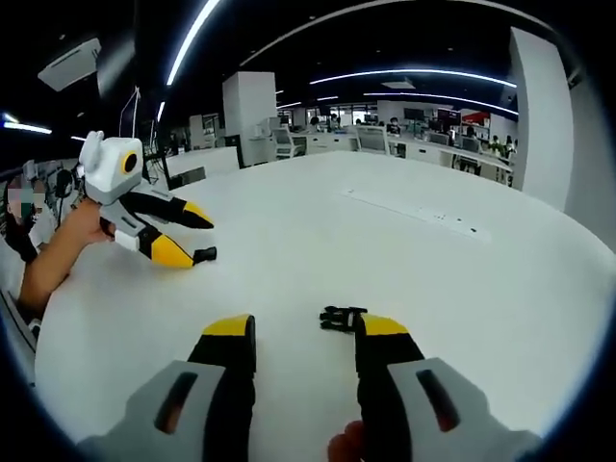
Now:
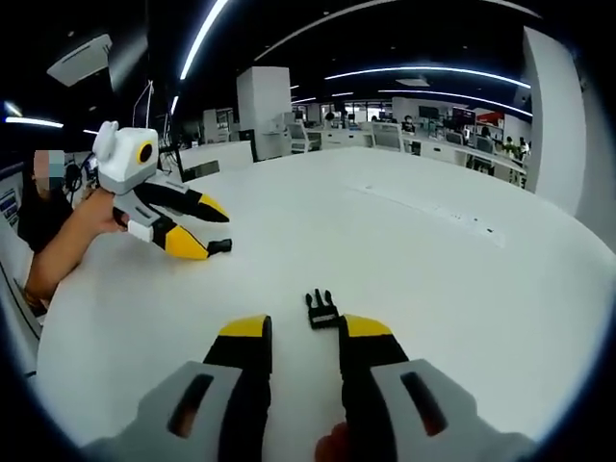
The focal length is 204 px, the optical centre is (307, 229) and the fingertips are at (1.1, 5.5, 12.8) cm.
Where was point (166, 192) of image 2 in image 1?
[152, 200]
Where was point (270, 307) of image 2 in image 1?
[255, 310]
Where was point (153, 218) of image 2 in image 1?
[139, 227]
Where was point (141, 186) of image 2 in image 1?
[126, 195]
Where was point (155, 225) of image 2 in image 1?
[141, 235]
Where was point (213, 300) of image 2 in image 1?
[200, 306]
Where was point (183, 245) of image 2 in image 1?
[168, 254]
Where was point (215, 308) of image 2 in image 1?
[202, 313]
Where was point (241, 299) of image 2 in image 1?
[227, 304]
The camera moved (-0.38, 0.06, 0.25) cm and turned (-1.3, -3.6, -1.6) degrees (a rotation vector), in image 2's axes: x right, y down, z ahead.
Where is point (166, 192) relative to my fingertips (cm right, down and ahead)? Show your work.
Same point in image 1: (152, 200)
Lens distortion: too large to triangulate
Estimated depth ~ 21.9 cm
Right of the camera ~ -18.6 cm
Down from the camera ~ -5.0 cm
Offset = (right, down, depth) - fingertips = (-18.6, -5.0, 21.9) - (1.1, 5.5, 12.8) = (-19.7, -10.5, 9.1) cm
Between the fingers? no
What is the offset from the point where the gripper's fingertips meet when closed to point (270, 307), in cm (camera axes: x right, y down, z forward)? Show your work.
Same point in image 1: (255, 310)
Lens distortion: small
Corrected for the turn = (255, 310) rotated by (1.3, 3.6, 1.6) degrees = (267, 302)
Parallax in y = 302 - 307 = -5 px, too small to triangulate
Estimated depth ~ 14.5 cm
Right of the camera ~ -2.8 cm
Down from the camera ~ 5.9 cm
Offset = (right, down, depth) - fingertips = (-2.8, 5.9, 14.5) - (1.1, 5.5, 12.8) = (-3.9, 0.4, 1.7) cm
Between the fingers? no
